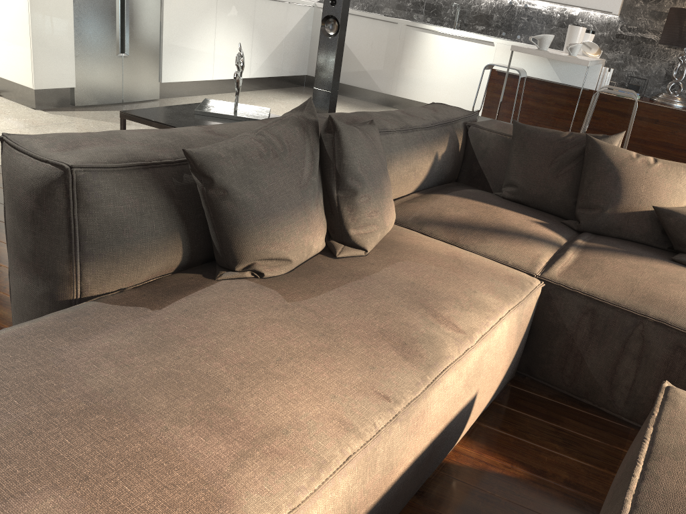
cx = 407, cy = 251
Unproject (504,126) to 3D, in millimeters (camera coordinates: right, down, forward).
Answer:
(453, -588, 2771)

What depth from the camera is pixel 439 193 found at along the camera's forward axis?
2417 mm

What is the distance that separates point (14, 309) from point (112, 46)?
377 cm

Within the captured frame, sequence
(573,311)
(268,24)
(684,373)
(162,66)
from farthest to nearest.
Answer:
(268,24), (162,66), (573,311), (684,373)

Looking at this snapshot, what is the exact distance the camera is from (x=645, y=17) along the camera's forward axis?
256 inches

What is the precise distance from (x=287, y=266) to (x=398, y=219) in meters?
0.73

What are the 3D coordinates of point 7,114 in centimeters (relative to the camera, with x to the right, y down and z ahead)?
(-265, -91, 389)

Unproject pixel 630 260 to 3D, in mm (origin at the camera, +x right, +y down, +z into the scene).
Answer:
(763, 30, 2018)

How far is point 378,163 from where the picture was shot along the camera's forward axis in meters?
1.77

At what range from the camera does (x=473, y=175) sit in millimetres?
2778

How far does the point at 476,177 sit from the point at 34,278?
1.90 meters

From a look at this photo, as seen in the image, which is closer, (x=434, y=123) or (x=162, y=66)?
(x=434, y=123)

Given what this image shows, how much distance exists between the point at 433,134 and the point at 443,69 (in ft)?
14.9

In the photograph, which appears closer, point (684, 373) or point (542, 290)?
point (684, 373)

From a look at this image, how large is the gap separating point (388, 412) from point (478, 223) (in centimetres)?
115

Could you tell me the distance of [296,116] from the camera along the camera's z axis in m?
1.59

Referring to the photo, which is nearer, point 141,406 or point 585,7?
point 141,406

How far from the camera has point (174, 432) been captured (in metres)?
0.93

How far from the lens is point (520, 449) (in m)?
1.69

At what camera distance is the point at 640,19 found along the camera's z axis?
654cm

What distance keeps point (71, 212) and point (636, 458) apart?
49.9 inches

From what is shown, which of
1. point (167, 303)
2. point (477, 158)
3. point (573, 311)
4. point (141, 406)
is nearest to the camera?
point (141, 406)

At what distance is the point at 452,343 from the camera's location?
1382 millimetres
